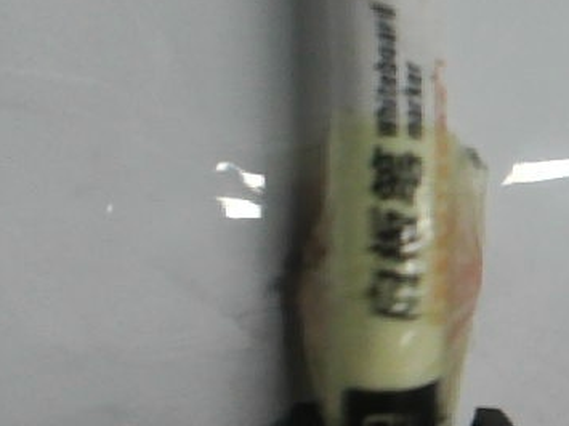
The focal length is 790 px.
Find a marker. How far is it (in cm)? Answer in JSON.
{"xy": [380, 353], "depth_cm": 9.8}
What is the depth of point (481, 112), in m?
0.13
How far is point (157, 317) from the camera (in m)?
0.12
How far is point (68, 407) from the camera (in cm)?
11.3
